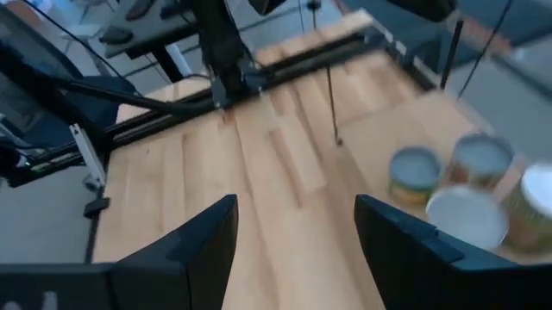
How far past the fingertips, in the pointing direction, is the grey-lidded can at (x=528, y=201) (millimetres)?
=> 144
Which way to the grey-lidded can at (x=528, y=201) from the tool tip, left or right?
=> right
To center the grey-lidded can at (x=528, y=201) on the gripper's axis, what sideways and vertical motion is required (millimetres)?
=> right 236, then down 81
